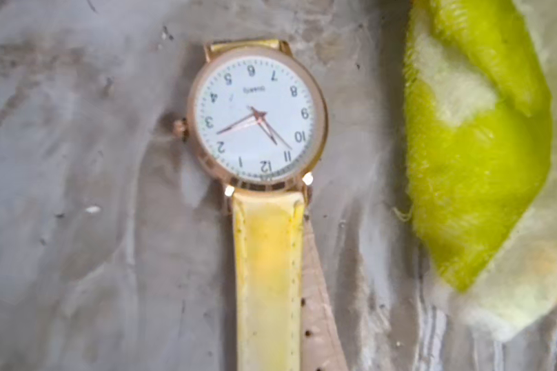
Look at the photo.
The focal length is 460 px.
Q1. need width of the watch dial
I need it in centimeters. Format: JSON
A1. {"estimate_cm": 2.6}

